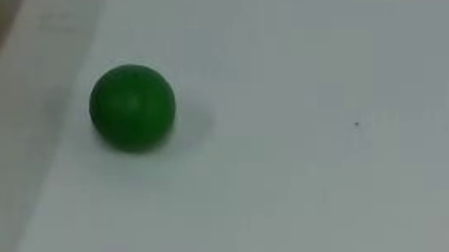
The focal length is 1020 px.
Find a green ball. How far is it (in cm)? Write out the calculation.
Position in the image: (132, 98)
Edges: (102, 77), (164, 139)
Size in the image = sqrt((164 - 102)^2 + (139 - 77)^2) = 88 px
Real size: about 4.4 cm
Depth = focal length * real size / size in the image = 1020 * 4.4 / 88 = 51.0 cm
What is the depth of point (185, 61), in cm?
58.5
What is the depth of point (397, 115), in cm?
55.3
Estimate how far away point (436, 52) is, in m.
0.587
